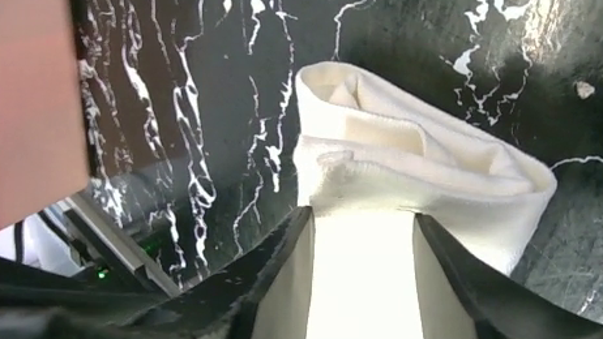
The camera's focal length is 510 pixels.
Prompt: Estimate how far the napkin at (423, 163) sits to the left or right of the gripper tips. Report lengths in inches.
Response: Right: 0.7 inches.

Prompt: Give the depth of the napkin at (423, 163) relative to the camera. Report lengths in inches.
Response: About 5.7 inches.

